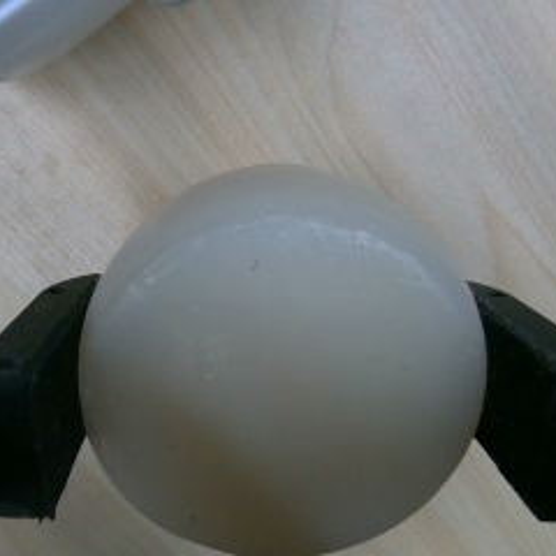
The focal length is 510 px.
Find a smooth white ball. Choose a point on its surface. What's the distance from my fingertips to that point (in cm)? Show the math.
Where the fingertips would meet: pixel (266, 307), depth ≈ 11.2 cm
Smooth white ball: pixel (283, 348), depth ≈ 7.1 cm
Ahead = object depth - fingertip depth = 7.1 - 11.2 = -4.1 cm
Right of the fingertips ≈ -0.1 cm
Down from the fingertips ≈ 0.4 cm
Distance = √(ahead² + right² + down²) = √((-4.1)² + (-0.1)² + 0.4²) = 4.1 cm
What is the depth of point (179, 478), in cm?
7.9
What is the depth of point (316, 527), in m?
0.080
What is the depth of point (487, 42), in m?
0.135
